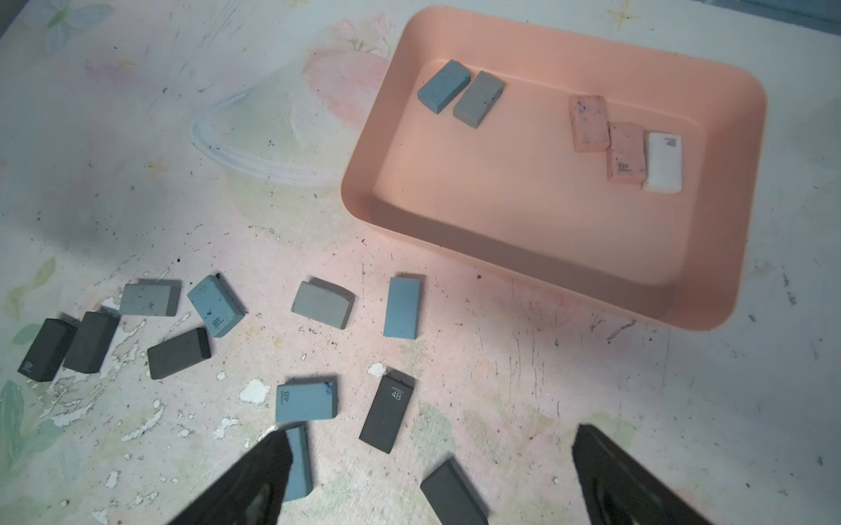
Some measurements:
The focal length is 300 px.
Turn this picture upside down. Is the white eraser at column 664, row 148 then on the right or left of the blue eraser at column 451, row 79?
Left.

After rotating the image 360 degrees, does the white eraser at column 664, row 148 appear to the left of the blue eraser at column 451, row 79?
No.

